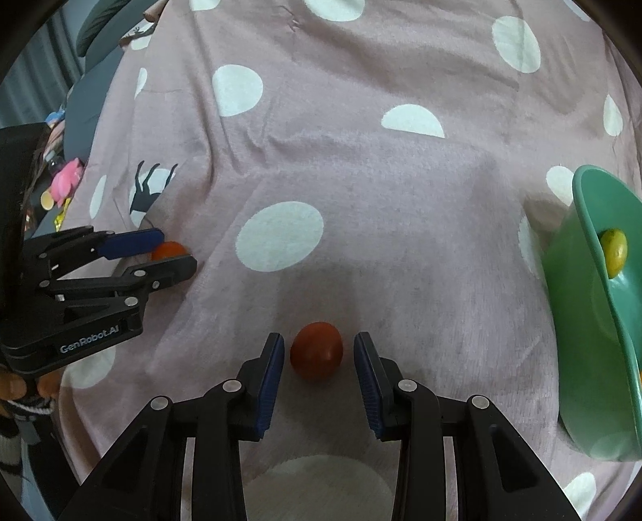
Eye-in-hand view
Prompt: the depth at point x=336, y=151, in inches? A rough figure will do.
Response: about 8 inches

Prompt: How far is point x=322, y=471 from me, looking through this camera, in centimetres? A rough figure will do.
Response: about 8 centimetres

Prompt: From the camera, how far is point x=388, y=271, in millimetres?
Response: about 147 millimetres

